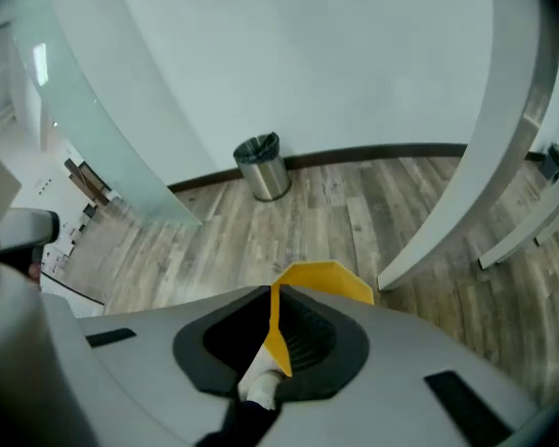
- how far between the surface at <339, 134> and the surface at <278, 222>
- 23 in
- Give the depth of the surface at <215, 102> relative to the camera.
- 25 in
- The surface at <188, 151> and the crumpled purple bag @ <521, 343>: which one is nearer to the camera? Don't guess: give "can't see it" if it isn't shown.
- can't see it
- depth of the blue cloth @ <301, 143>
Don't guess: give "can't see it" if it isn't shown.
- can't see it
